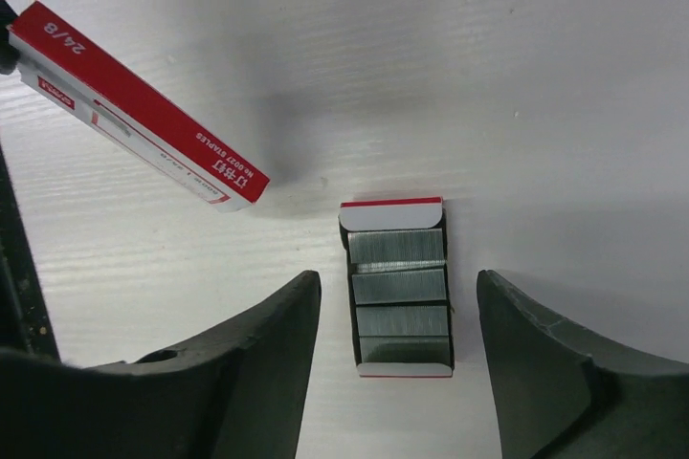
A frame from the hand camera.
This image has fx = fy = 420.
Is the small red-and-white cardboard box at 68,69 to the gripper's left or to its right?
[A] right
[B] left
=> B
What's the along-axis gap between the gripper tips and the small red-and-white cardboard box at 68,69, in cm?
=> 1.1 cm
